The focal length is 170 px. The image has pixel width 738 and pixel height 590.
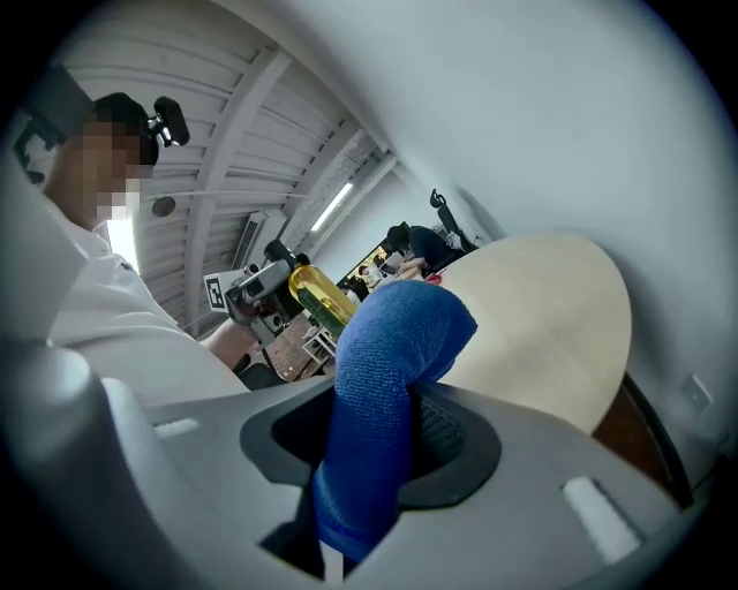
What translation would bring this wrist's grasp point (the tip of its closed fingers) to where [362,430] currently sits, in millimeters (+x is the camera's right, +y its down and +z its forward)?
(3, 9, -41)

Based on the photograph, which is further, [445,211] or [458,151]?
[445,211]

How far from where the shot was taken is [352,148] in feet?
8.688

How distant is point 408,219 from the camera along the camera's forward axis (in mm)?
3814

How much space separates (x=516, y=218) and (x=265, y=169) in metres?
2.694

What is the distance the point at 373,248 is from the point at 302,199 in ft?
6.996

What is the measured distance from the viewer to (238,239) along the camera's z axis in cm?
250.4

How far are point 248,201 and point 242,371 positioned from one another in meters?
2.275

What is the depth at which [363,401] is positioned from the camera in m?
0.069

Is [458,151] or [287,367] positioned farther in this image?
[287,367]

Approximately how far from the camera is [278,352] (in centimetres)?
487.9

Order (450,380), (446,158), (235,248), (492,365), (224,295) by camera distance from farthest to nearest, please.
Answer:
(235,248), (446,158), (450,380), (492,365), (224,295)

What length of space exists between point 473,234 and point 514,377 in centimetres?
248.3

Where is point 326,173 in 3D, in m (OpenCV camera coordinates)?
(-0.715, -1.940, 2.483)

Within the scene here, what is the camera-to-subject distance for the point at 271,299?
270mm

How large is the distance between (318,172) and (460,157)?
2.352m

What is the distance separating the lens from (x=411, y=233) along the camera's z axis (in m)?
1.558

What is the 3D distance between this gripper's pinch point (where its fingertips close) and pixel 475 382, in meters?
0.300

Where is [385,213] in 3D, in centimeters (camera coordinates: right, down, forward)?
(35.3, -184.3, 388.5)

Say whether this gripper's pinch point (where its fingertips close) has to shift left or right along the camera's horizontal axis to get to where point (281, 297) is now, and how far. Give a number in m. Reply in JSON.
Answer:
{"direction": "left", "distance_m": 0.144}

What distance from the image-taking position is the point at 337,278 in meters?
4.952

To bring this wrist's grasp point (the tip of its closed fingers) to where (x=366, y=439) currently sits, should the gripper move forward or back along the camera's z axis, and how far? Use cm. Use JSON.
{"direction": "back", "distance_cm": 4.2}

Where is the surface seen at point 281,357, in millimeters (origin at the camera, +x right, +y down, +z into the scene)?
(-2755, 2048, 4883)

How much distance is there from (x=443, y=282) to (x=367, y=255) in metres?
3.801

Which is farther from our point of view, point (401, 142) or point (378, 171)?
point (378, 171)

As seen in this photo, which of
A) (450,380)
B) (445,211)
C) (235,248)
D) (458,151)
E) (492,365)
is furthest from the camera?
(235,248)

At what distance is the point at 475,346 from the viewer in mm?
357
